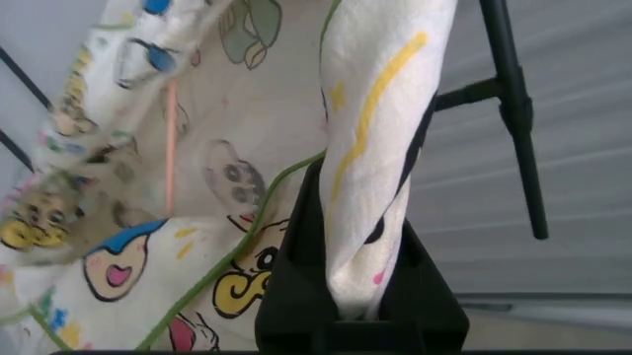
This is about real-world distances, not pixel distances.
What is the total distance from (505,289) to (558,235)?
42.0 cm

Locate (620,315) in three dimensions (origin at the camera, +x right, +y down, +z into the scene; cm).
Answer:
(115.9, 52.6, 118.0)

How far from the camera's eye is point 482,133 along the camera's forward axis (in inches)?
39.91

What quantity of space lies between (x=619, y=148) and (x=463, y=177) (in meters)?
0.42

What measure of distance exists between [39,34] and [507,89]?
118.9 cm

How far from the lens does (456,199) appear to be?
1208mm

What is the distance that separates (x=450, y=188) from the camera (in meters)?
1.19

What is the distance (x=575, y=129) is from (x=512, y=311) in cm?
88.6

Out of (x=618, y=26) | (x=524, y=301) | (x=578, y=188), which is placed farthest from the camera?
(x=524, y=301)

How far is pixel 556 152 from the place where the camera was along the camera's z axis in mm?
966

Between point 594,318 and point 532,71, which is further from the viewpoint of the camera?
point 594,318

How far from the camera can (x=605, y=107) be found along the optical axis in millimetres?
851

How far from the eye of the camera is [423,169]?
1.17 metres

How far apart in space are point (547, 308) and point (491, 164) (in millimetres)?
748

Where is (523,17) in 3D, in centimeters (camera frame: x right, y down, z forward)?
(52.9, -39.8, 78.9)

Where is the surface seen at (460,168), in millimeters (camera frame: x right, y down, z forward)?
(521, -28, 1120)

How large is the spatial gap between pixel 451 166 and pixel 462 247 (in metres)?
0.44

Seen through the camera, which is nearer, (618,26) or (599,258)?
(618,26)

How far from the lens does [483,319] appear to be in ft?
4.75

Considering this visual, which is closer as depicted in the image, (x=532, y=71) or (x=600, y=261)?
(x=532, y=71)

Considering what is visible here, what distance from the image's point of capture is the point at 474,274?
1.45m

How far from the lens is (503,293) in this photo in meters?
1.45

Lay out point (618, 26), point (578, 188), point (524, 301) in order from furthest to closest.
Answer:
point (524, 301)
point (578, 188)
point (618, 26)
